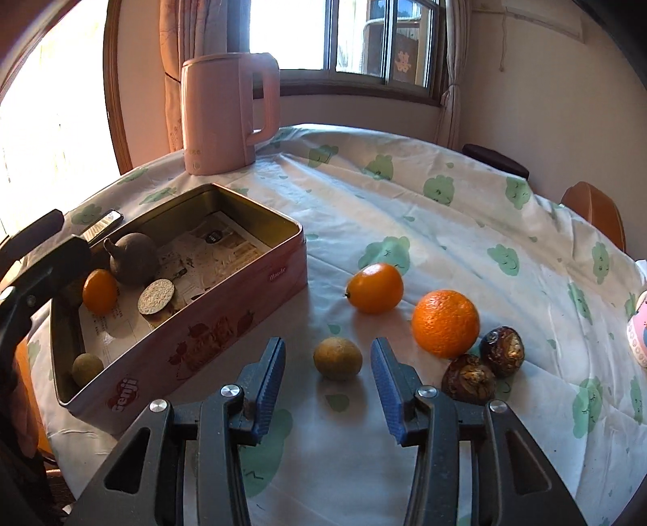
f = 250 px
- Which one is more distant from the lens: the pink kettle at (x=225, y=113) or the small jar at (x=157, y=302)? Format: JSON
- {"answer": "pink kettle"}
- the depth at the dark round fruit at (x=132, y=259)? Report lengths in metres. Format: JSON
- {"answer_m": 0.156}
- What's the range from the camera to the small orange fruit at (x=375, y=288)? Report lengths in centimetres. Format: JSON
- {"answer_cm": 15.9}
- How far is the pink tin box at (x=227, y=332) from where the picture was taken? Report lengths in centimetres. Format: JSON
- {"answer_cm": 14.1}
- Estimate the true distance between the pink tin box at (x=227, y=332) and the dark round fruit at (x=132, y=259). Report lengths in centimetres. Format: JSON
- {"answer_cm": 11.0}
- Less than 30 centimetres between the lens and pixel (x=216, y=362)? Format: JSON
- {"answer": true}
